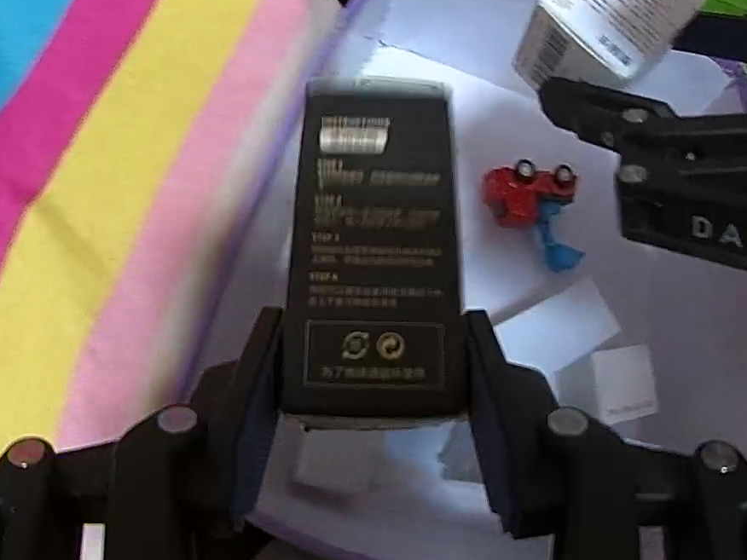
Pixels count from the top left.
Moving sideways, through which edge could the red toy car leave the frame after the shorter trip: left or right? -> right
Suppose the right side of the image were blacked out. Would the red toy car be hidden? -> yes
